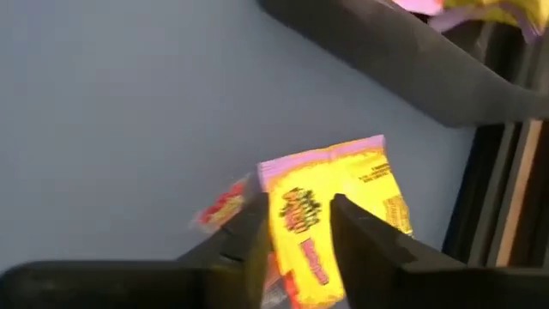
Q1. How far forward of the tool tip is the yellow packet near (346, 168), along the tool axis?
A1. 4.2 cm

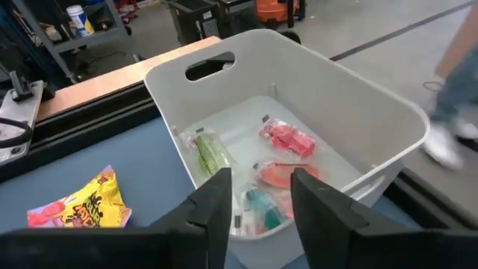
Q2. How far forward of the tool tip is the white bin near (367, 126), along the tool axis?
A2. 7.5 cm

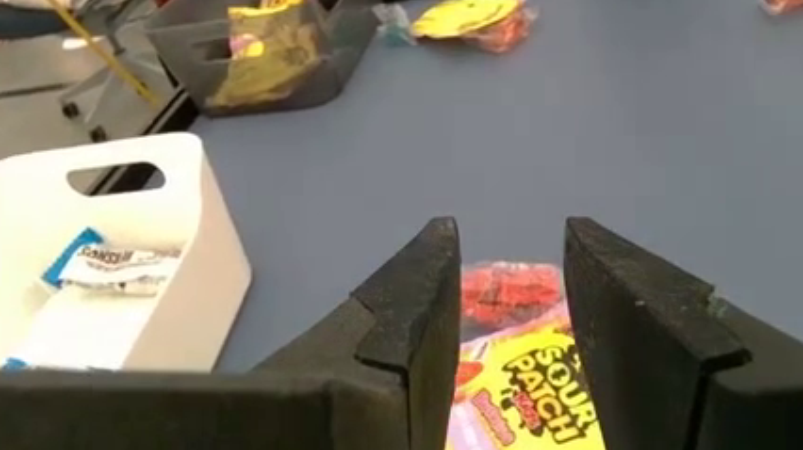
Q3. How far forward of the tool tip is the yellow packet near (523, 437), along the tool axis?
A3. 6.9 cm

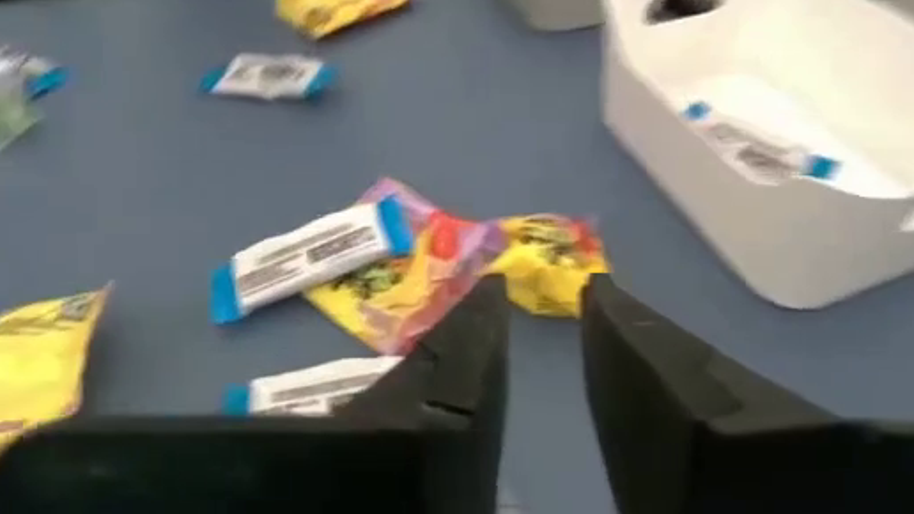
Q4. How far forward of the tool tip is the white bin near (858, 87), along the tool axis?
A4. 23.6 cm

